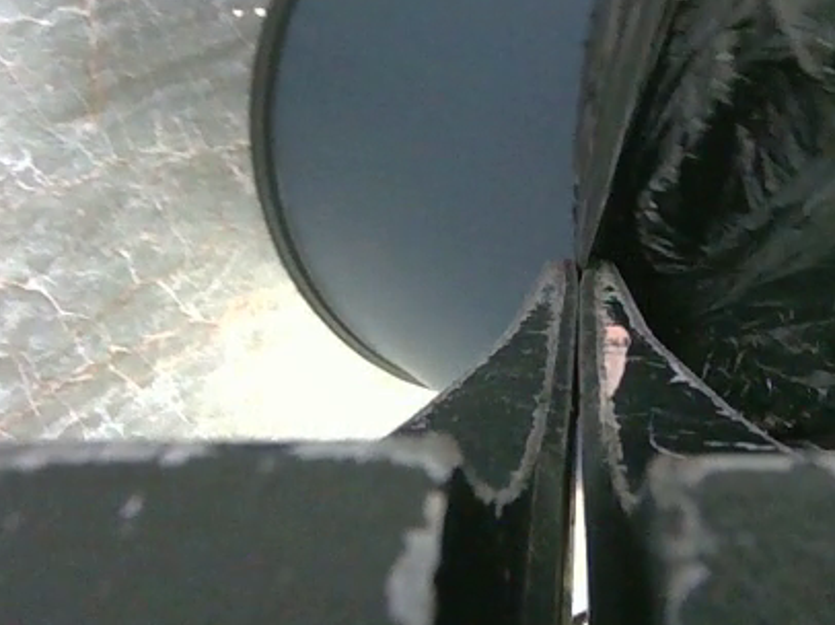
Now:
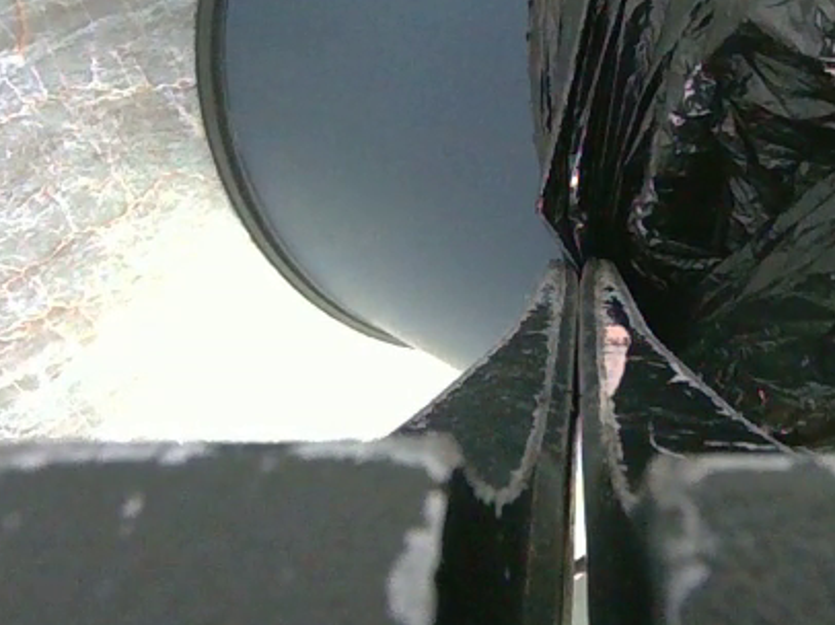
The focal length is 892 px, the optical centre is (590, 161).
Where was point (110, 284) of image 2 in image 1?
[166, 330]
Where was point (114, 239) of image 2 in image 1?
[172, 289]
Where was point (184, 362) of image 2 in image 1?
[232, 403]
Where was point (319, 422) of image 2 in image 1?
hidden
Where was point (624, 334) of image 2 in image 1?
on the gripper
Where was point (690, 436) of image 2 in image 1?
on the gripper
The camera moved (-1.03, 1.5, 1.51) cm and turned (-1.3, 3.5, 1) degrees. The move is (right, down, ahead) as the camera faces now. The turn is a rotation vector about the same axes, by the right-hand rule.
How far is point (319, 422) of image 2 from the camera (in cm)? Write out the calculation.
Same point in image 1: hidden, so can't triangulate
Depth by eye ~ 32.4 cm
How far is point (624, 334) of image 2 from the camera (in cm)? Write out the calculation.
Same point in image 1: it moves with the camera, so can't triangulate
Depth by eye ~ 10.5 cm
